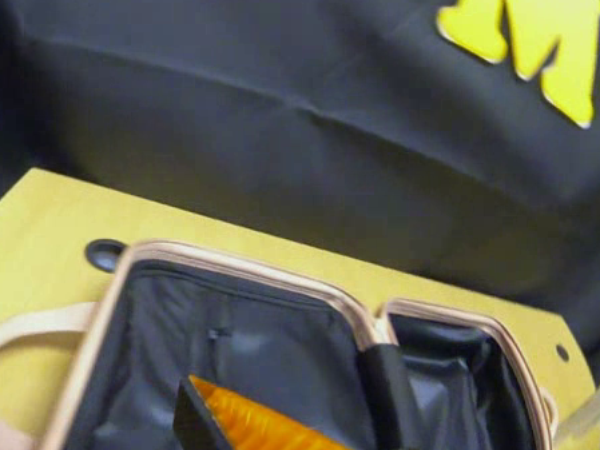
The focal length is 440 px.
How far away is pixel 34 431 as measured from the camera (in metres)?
0.17

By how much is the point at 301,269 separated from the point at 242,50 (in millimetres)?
285

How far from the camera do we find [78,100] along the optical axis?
1.305 ft

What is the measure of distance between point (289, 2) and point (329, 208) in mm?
277

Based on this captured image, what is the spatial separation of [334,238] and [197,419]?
456 millimetres

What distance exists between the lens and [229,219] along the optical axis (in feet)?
1.71

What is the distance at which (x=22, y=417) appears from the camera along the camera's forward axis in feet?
0.57

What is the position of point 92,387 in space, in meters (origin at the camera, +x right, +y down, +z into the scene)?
(-0.093, 0.094, 0.178)

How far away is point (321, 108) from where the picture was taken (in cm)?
47.1

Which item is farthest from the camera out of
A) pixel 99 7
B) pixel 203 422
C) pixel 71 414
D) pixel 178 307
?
pixel 99 7

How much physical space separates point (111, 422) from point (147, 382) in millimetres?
39

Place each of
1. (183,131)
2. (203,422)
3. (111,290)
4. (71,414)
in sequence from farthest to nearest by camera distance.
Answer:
(183,131), (111,290), (71,414), (203,422)

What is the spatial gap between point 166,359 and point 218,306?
0.07 m

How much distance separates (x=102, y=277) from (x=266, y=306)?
0.454ft

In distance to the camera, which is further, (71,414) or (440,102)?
(440,102)

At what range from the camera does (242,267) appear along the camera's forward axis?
329mm

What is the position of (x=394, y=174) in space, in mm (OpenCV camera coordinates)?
(126, -68, 533)

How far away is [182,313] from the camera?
282mm

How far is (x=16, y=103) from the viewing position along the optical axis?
0.38 m

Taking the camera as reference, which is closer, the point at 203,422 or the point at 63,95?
the point at 203,422

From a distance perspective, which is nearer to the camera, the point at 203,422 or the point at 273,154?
the point at 203,422

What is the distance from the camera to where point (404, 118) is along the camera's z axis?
497mm

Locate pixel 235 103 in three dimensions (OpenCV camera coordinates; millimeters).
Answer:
(-63, -149, 445)
